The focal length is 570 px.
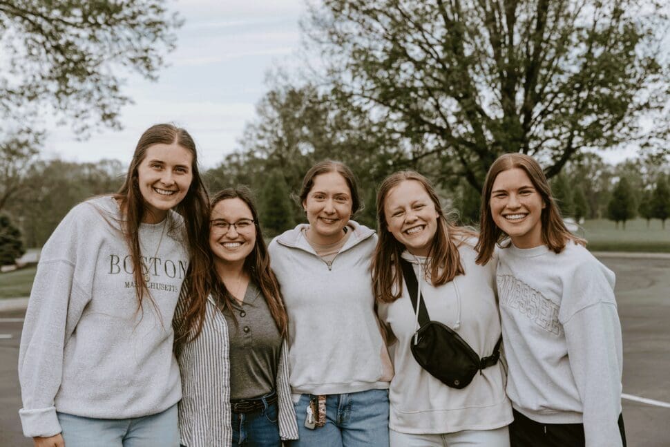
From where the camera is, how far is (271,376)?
3.16 metres

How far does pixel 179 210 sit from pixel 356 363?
4.22 ft

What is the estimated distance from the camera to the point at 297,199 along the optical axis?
12.3 feet

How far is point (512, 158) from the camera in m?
2.94

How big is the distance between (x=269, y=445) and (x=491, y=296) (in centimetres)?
145

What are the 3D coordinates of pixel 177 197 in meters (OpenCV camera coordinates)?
(-0.79, -0.13, 2.88)

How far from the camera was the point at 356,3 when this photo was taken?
17453 millimetres

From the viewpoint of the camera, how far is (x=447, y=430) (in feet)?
9.75

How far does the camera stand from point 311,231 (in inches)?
136

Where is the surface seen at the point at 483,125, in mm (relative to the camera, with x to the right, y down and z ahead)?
(4233, -2802, 16406)

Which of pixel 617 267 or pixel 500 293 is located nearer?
pixel 500 293

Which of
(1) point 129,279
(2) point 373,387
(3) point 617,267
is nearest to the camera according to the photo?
(1) point 129,279

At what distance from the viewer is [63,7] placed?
14.5 meters

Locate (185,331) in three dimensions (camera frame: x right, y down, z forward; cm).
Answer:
(-78, 57, 301)

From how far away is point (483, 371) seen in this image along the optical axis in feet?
9.89

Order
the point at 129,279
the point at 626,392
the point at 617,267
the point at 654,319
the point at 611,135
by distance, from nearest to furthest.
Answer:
the point at 129,279
the point at 626,392
the point at 654,319
the point at 611,135
the point at 617,267

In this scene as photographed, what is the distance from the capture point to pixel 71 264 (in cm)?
259

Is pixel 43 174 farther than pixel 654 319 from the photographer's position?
Yes

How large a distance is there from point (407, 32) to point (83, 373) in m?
16.2

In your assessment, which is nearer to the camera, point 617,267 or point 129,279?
point 129,279

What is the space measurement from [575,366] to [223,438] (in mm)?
1771

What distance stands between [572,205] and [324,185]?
3730 centimetres

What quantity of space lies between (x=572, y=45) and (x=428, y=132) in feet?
15.4
